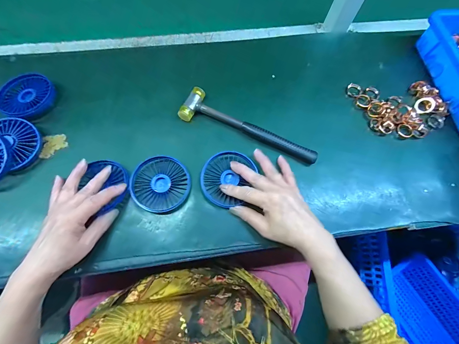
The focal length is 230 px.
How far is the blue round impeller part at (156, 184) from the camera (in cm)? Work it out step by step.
Edges: (129, 184), (191, 184)
Actual size ≈ 9.7 cm
Size in pixels = 191 − 129 = 62 px
Distance = focal length × actual size ÷ size in pixels = 230 × 9.7 ÷ 62 = 36.0 cm
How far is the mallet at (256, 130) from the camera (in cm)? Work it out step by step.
Edges: (188, 96), (312, 164)
Actual size ≈ 24.1 cm
Size in pixels = √((312 − 188)² + (164 − 96)²) = 141 px
Distance = focal length × actual size ÷ size in pixels = 230 × 24.1 ÷ 141 = 39.3 cm
